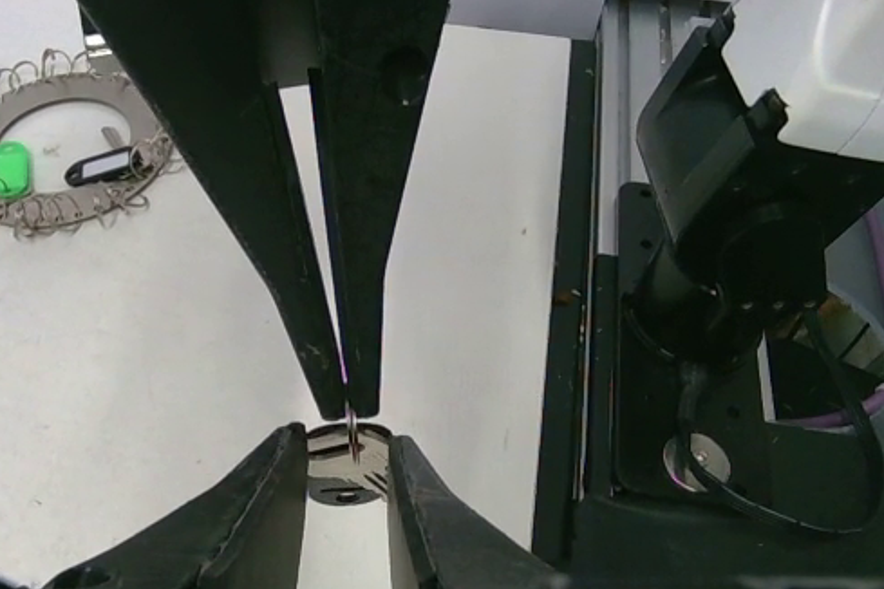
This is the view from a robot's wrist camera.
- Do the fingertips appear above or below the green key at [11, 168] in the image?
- Below.
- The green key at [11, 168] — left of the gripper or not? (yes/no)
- Yes.
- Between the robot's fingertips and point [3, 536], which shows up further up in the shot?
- The robot's fingertips.
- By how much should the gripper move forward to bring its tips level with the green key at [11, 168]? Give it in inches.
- 10.8in.
